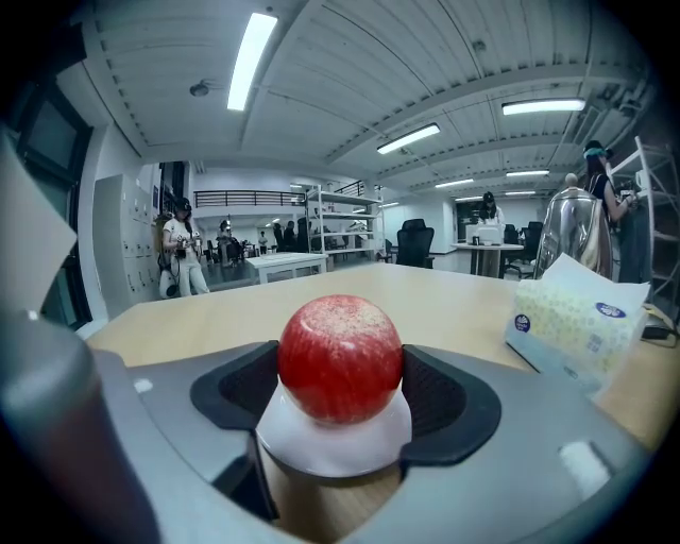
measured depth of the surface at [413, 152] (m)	3.1
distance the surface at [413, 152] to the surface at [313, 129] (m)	2.3
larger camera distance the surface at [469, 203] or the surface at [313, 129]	surface at [469, 203]
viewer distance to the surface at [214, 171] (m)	4.9
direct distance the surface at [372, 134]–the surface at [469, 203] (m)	4.3
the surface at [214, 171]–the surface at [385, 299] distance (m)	8.0
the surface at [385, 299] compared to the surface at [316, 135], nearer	surface at [385, 299]
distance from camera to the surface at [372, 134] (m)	2.3
